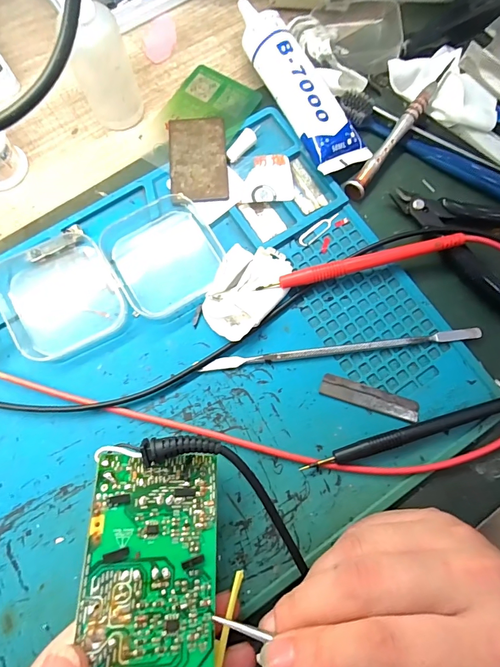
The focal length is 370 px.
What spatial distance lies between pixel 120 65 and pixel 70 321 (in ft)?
0.509

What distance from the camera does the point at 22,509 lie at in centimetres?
20.3

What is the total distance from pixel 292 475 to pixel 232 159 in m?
0.202

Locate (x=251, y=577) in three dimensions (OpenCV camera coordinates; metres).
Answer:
(0.001, 0.129, 0.196)

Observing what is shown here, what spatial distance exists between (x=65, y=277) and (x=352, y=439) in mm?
196

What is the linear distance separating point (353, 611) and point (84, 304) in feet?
0.675

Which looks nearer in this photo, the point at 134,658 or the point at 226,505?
the point at 134,658

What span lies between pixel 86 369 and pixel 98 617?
121mm

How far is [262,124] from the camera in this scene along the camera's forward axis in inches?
10.11

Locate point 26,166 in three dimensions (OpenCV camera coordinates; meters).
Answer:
(-0.153, -0.114, 0.255)

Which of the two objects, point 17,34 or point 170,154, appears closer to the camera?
point 170,154

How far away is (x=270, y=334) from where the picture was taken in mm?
227

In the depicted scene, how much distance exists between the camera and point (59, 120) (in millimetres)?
262

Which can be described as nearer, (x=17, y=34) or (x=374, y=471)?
(x=374, y=471)

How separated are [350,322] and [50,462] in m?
0.192

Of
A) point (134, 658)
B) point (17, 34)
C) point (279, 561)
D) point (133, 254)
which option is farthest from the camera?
point (17, 34)

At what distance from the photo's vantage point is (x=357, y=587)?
145mm

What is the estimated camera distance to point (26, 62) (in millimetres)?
272

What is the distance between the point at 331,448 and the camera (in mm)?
212

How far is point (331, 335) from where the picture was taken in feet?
0.746

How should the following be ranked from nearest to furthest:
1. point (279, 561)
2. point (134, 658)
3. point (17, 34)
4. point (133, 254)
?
1. point (134, 658)
2. point (279, 561)
3. point (133, 254)
4. point (17, 34)

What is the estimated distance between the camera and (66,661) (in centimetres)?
13.5

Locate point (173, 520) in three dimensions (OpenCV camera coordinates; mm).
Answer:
(-35, 87, 173)
